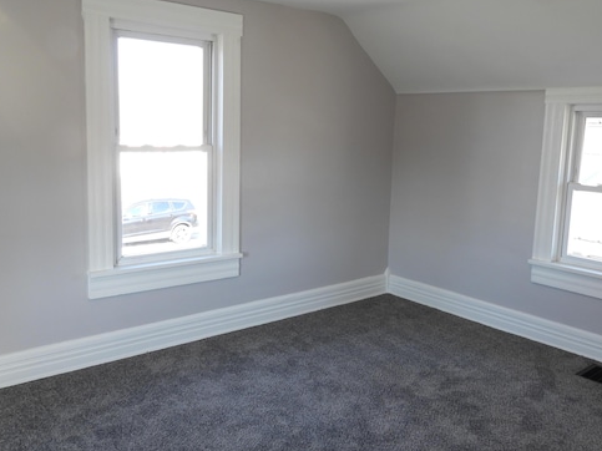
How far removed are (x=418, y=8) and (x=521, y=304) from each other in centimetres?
217

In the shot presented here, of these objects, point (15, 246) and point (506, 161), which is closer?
point (15, 246)

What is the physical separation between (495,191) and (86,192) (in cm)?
277

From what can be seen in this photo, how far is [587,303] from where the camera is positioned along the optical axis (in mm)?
3636

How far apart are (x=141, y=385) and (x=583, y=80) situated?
3.20 meters

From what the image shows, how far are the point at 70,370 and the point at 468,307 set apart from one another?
2792mm

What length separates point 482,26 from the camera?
136 inches

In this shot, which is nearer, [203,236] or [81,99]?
[81,99]

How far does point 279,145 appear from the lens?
4052 mm

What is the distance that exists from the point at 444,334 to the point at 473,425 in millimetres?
1216

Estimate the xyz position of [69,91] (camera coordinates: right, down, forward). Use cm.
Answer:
(-127, -73, 312)

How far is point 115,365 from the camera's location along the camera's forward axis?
342 centimetres

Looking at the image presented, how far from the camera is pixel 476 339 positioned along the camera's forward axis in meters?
3.92

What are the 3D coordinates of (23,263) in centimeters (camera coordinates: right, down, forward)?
(-150, 20, 312)

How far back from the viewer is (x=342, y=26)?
420 cm

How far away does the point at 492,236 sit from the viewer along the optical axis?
4154mm

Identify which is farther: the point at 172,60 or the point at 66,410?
the point at 172,60

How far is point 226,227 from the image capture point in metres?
3.86

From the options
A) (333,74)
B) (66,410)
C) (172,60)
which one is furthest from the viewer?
(333,74)

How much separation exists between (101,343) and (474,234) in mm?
2708

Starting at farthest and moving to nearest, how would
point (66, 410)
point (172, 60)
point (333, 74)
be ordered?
point (333, 74) → point (172, 60) → point (66, 410)

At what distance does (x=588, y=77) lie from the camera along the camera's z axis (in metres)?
3.41

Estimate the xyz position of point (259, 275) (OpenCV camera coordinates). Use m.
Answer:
(-0.29, 0.36, 4.11)
